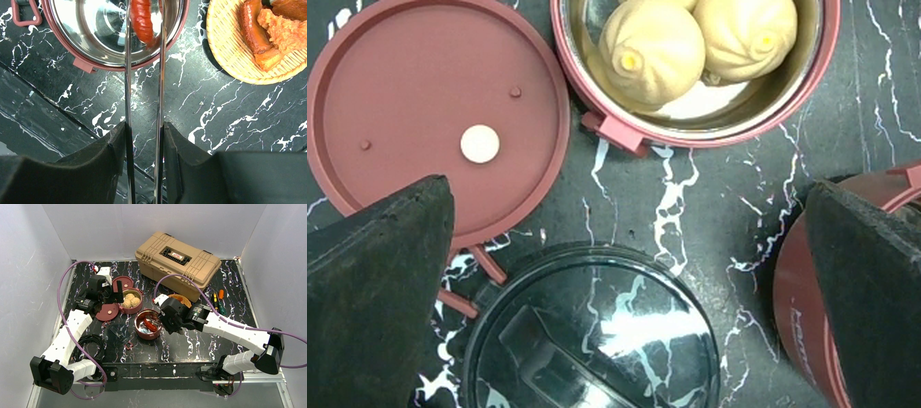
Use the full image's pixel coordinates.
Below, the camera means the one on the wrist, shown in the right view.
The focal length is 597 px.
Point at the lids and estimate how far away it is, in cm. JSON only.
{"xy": [436, 115], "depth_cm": 33.5}
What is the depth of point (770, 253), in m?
0.357
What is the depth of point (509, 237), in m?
0.340
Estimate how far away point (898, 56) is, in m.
0.371
